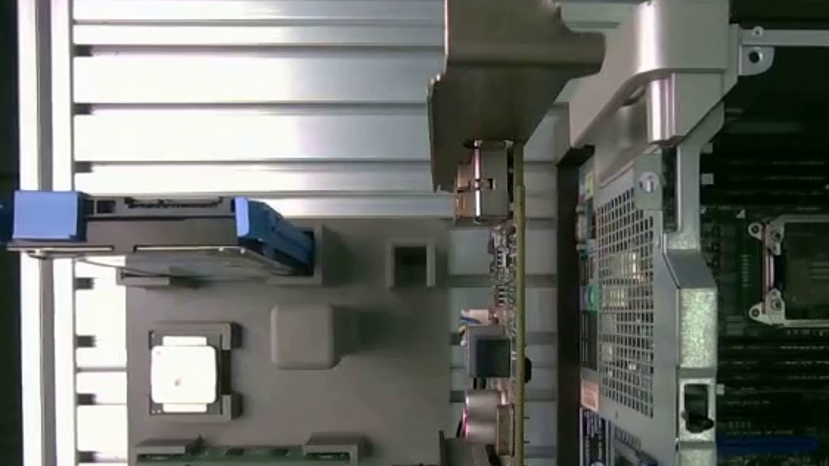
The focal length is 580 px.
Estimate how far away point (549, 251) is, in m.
0.40
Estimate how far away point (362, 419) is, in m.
0.40
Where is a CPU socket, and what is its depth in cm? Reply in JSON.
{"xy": [825, 261], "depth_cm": 38.7}
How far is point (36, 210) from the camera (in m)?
0.24
